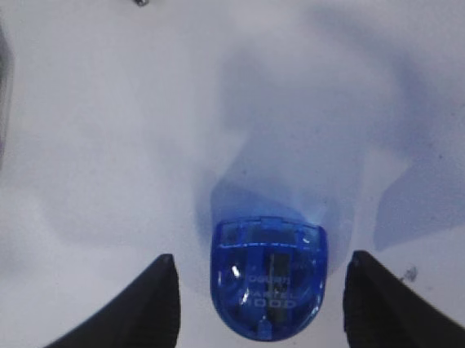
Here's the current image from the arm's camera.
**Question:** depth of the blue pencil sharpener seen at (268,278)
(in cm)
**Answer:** 12.4

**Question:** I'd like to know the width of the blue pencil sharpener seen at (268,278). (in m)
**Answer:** 0.036

